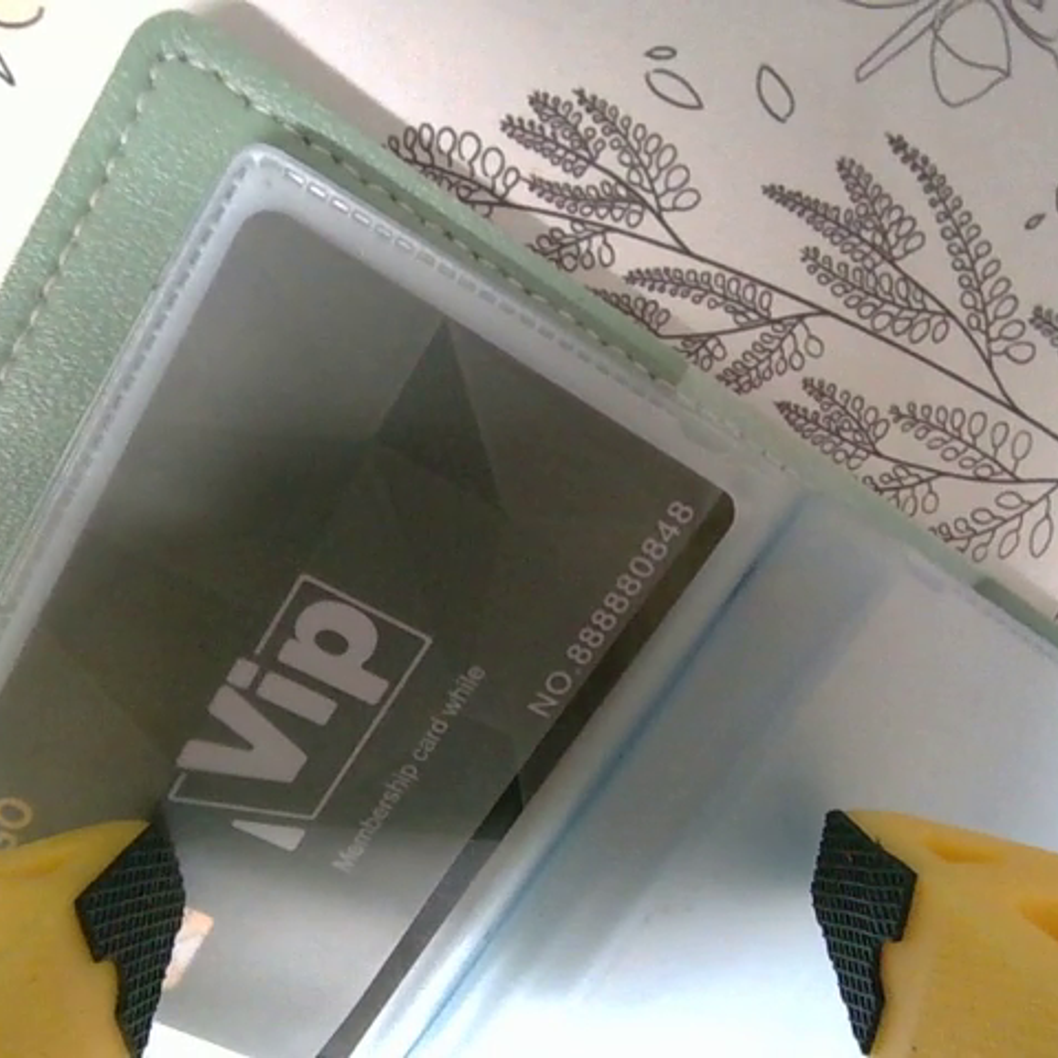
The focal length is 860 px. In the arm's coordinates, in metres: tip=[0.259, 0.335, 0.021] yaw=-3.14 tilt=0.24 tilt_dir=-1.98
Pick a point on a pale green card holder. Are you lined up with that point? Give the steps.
Pale green card holder: at (38, 333)
Spot straight below the gripper: (494, 848)
Offset right in the image ≈ -0.043 m
Offset up in the image ≈ 0.055 m
Image right, in the arm's axes = (cos(yaw), sin(yaw)) = (cos(-3.14), sin(-3.14)) = (-1.000, -0.002)
Image up, in the arm's axes = (-sin(yaw), cos(yaw)) = (0.002, -1.000)
Move = offset right × image right + offset up × image up = -0.043 × (-1.000, -0.002) + 0.055 × (0.002, -1.000) = (0.043, -0.055) m
Target = tip + move = (0.259, 0.335) + (0.043, -0.055) = (0.302, 0.280) m
Distance to move = √(0.043² + (-0.055)²) = 0.070 m
Lined up (within 0.02 m)? 0.070 ≥ 0.02, so no
